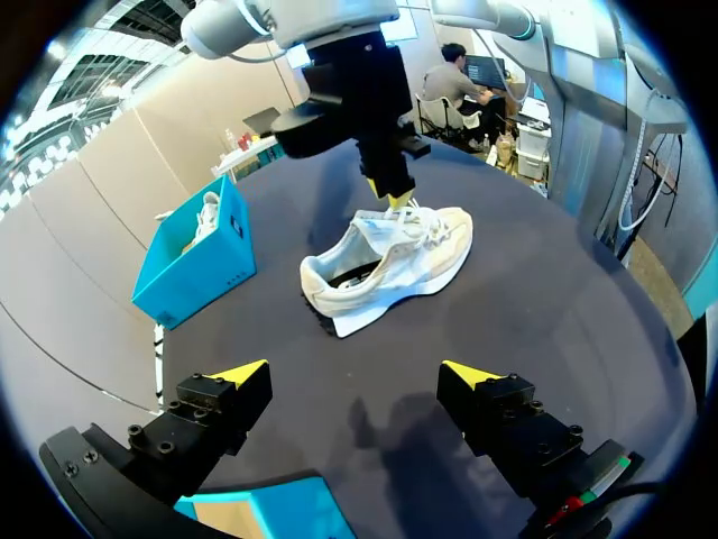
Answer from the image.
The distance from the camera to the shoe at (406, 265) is 29.9 centimeters.
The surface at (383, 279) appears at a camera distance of 28.8 centimeters.
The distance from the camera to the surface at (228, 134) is 156.9 centimeters.
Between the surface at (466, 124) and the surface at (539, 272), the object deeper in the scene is the surface at (466, 124).
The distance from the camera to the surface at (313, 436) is 26.1 centimeters.
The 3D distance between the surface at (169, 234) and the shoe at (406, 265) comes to 78.6 centimeters.
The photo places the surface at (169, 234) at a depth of 62.1 centimeters.
